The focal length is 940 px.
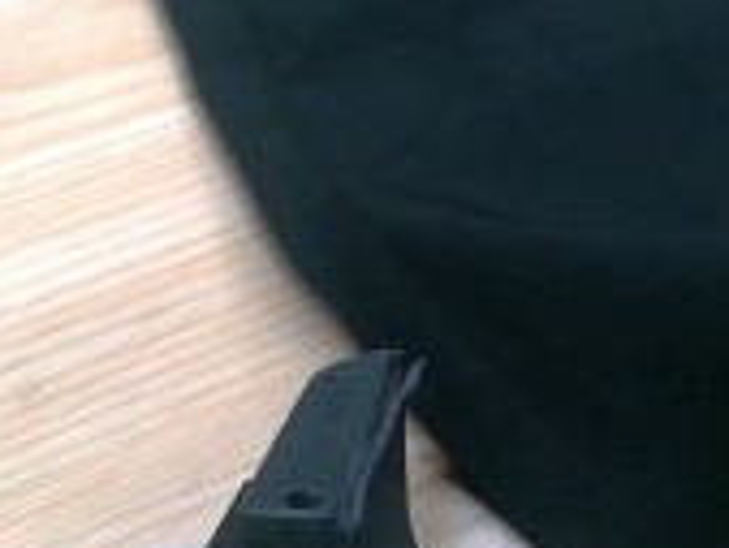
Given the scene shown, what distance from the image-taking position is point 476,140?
0.138 meters

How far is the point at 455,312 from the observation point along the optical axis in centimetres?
11.4

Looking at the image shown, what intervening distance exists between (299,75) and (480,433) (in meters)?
0.075

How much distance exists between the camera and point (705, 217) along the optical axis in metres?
0.120

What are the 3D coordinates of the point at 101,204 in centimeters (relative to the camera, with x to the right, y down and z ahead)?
(-3.9, -1.0, 15.1)

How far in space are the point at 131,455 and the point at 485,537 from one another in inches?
2.10

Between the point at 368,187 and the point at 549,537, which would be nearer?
the point at 549,537

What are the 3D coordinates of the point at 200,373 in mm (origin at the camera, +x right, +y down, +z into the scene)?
(-22, 14, 131)

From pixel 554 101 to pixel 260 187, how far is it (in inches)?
1.81

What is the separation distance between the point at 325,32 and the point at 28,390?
73 mm

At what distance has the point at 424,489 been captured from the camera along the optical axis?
10.0cm

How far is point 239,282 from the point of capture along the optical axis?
0.139m

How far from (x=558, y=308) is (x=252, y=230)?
0.169ft

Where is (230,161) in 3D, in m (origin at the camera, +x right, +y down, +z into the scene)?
(-0.020, -0.017, 0.151)

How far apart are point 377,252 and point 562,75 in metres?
0.046

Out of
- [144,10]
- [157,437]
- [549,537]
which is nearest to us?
[549,537]

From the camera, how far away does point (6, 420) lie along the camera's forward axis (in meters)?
0.133

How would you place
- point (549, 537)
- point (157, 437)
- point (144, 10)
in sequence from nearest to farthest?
point (549, 537), point (157, 437), point (144, 10)

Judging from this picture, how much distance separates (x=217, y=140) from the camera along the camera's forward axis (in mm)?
154

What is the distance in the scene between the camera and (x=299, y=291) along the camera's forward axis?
12.7cm

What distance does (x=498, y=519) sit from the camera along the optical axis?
0.096 meters

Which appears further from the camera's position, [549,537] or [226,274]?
[226,274]

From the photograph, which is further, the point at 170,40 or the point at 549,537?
the point at 170,40
